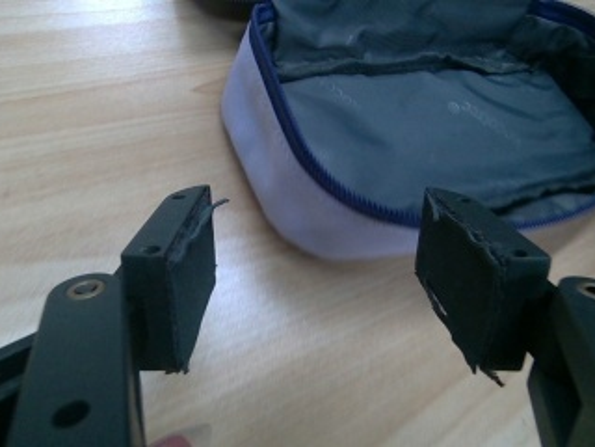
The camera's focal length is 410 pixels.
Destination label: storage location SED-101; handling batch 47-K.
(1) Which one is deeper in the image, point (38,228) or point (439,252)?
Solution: Point (38,228).
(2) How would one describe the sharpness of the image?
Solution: The image is somewhat soft and grainy, with limited fine detail.
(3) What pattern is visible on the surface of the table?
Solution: Light wood grain
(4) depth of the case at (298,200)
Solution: 13.6 cm.
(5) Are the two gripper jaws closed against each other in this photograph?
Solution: No, the two jaws are apart.
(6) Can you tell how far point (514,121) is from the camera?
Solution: 22.0 cm.
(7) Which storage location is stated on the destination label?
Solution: The stated storage location is SED-101.
